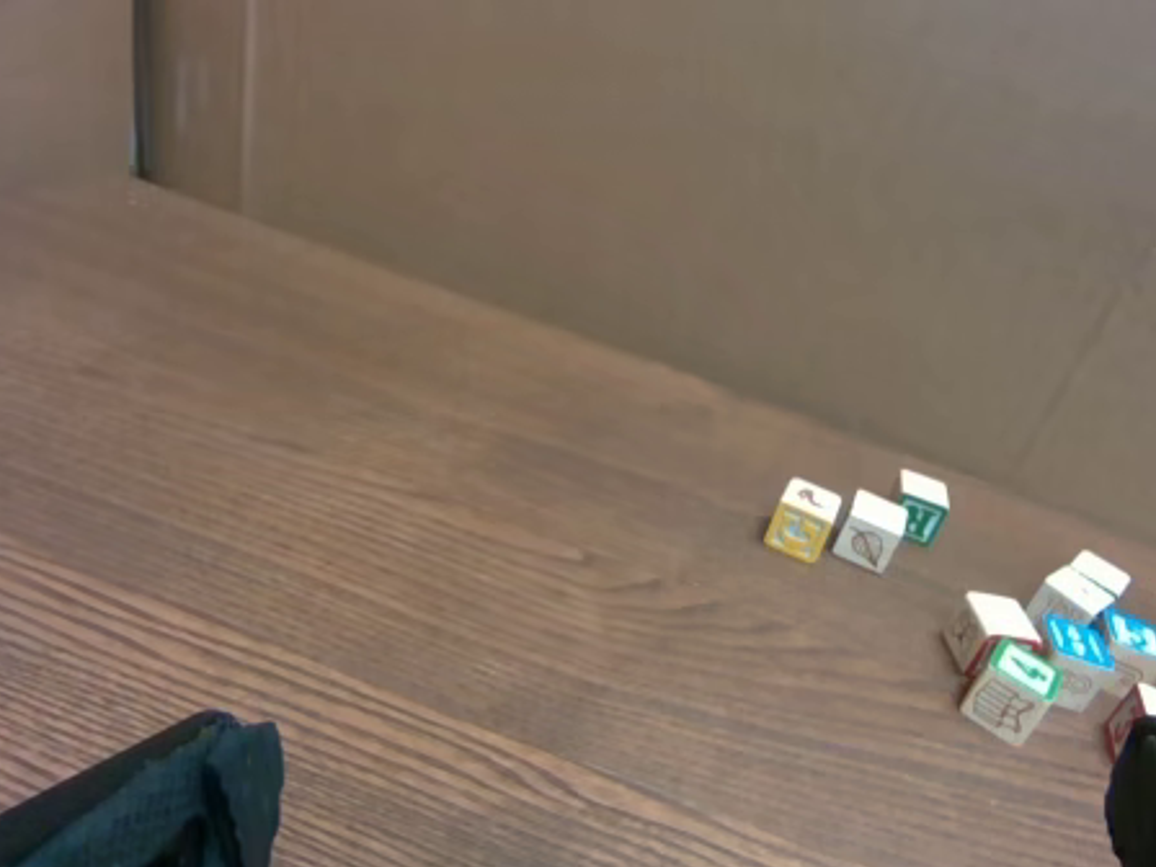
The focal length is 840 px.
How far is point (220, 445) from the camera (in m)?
0.401
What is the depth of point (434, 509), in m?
0.405
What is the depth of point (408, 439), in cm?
45.0
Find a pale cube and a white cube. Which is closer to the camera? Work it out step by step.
Pale cube: pixel (1012, 692), depth ≈ 37.1 cm
White cube: pixel (870, 532), depth ≈ 45.9 cm
Comparison: 37.1 < 45.9
Closer: pale cube
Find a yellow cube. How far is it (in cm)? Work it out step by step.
Position in the image: (806, 514)
Edges: (790, 553), (817, 489)
Size in the image = √((817 - 790)² + (553 - 489)²) = 69 px
Actual size ≈ 3.8 cm
Depth = focal length · actual size / size in the image = 840 · 3.8 / 69 = 46.3 cm
